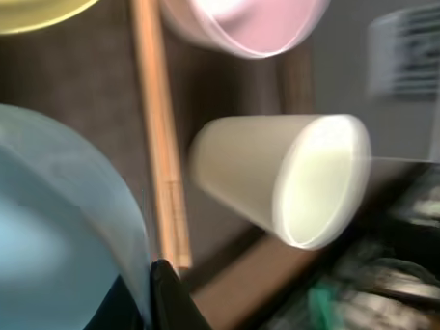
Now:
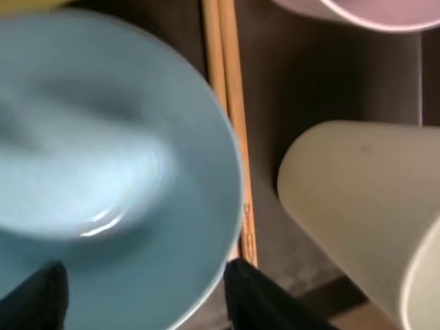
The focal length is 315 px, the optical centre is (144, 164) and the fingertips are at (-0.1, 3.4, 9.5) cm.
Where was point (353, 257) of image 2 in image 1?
[247, 198]
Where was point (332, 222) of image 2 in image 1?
[234, 178]
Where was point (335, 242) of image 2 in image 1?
[237, 192]
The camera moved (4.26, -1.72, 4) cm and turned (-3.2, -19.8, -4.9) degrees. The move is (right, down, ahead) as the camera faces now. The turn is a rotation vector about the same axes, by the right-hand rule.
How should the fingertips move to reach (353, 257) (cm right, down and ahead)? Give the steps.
Same point in image 1: (247, 198)
Lens distortion: small
Corrected for the turn = (247, 198) rotated by (3.2, 19.8, 4.9) degrees = (384, 201)
Parallax in y = 201 − 257 = -56 px
Pixels from centre = 201 − 164 = 37 px
Depth = (focal length × move down − pixels from centre × move ahead) / parallax = (315 × (-1.72) − 37 × 4) / (-56) = (-541.8 − 148) / (-56) = -689.8 / (-56) = 12.3 cm
Right of the camera ≈ 8.3 cm
Down from the camera ≈ 3.7 cm
Offset = (right, down, depth) − fingertips = (8.3, 3.7, 12.3) − (-0.1, 3.4, 9.5) = (8.4, 0.3, 2.8) cm
Between the fingers? no
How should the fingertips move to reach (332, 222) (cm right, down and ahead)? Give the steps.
Same point in image 1: (234, 178)
Lens distortion: small
Corrected for the turn = (234, 178) rotated by (3.2, 19.8, 4.9) degrees = (369, 175)
Parallax in y = 175 − 222 = -47 px
Pixels from centre = 175 − 164 = 11 px
Depth = (focal length × move down − pixels from centre × move ahead) / parallax = (315 × (-1.72) − 11 × 4) / (-47) = (-541.8 − 44) / (-47) = -585.8 / (-47) = 12.5 cm
Right of the camera = (x − centre x) × depth / focal length = (332 − 144) × 12.5 / 315 = 7.5 cm
Down from the camera = (y − centre y) × depth / focal length = (222 − 164) × 12.5 / 315 = 2.3 cm
Offset = (right, down, depth) − fingertips = (7.5, 2.3, 12.5) − (-0.1, 3.4, 9.5) = (7.6, -1.1, 3.0) cm
Between the fingers? no
